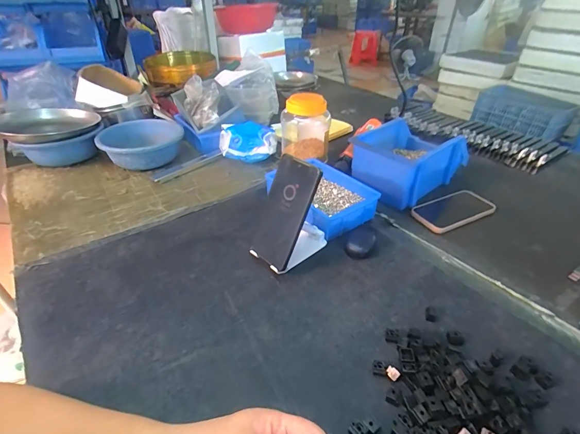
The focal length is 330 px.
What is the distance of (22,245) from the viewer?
579mm

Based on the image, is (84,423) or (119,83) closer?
(84,423)

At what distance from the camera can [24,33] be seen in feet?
3.71

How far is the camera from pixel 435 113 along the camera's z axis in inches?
42.30

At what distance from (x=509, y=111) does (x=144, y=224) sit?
2.42 m

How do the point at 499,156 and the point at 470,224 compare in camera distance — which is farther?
the point at 499,156

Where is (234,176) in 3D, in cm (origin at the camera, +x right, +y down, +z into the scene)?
(-13.2, -9.7, 79.3)

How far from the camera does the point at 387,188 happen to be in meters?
0.67

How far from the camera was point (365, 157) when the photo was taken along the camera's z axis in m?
0.69

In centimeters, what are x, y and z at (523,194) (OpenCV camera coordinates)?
(49.9, -4.8, 71.4)

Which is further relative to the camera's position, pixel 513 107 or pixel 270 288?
pixel 513 107

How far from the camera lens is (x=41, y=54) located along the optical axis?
101.0 cm

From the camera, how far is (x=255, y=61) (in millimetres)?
1222

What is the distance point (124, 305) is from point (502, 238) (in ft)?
2.07

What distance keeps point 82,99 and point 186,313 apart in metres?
0.81

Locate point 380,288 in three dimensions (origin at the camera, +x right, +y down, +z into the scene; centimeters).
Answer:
(13.6, 10.7, 49.9)

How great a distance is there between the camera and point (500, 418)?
1.081ft

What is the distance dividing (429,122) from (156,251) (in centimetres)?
85.7

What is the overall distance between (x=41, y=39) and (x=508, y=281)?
151.3cm

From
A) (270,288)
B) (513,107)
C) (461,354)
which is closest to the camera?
(461,354)

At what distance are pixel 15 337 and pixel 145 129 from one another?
107.2cm

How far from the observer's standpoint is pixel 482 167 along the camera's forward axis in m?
0.81

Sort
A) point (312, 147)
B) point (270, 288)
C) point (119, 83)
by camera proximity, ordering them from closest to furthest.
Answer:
1. point (270, 288)
2. point (312, 147)
3. point (119, 83)
